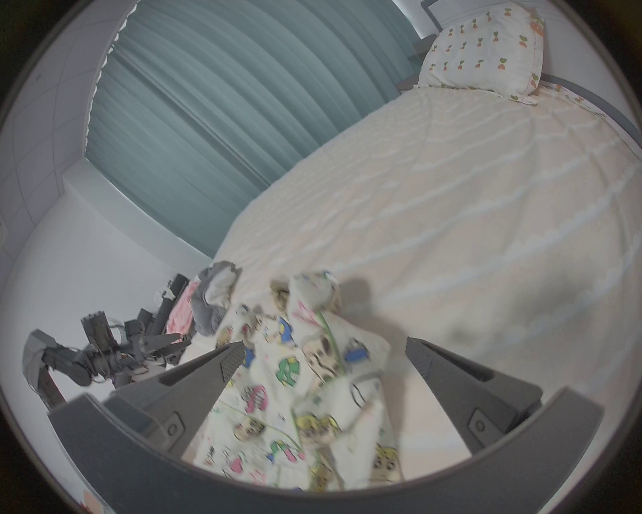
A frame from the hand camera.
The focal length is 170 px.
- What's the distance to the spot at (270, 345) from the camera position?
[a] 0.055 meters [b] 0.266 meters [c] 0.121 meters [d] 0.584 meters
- b
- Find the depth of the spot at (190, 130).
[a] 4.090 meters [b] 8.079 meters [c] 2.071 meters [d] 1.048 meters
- d
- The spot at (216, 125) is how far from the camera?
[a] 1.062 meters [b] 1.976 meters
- a
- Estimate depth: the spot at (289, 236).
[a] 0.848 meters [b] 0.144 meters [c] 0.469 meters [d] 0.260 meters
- c
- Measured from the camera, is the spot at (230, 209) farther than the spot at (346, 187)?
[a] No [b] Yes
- b
